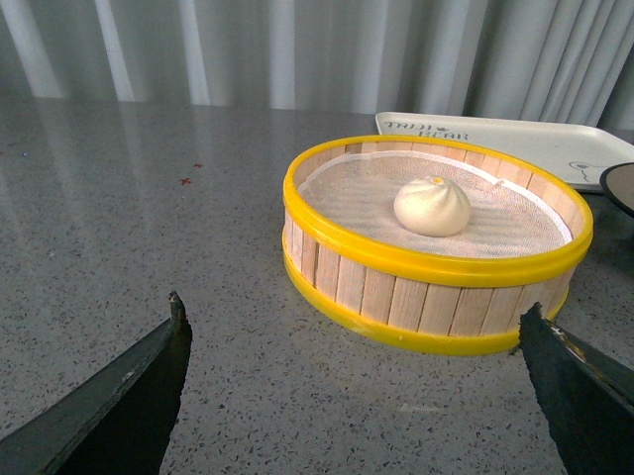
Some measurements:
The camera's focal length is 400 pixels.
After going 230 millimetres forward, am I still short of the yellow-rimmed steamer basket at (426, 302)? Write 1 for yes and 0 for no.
0
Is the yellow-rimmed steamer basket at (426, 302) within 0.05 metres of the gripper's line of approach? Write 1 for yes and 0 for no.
0
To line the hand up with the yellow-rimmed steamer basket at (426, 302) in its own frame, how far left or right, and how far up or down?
right: 51 millimetres / down: 67 millimetres
